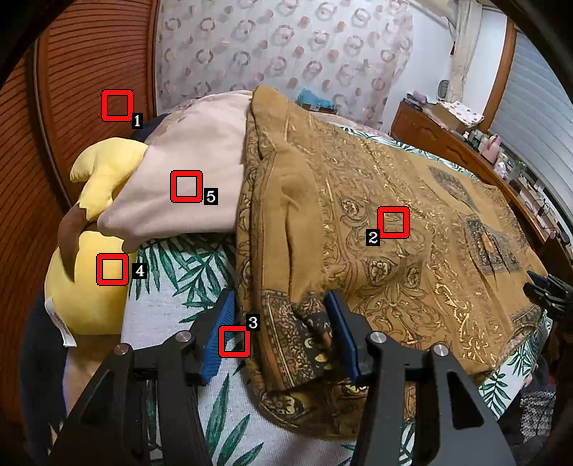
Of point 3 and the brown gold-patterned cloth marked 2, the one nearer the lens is point 3.
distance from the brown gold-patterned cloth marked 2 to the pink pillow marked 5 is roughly 157 mm
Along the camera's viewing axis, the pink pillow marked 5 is 137 mm out.
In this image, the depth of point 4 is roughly 185 mm.
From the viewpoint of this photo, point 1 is 542 mm away.
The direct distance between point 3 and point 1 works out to 928 mm.
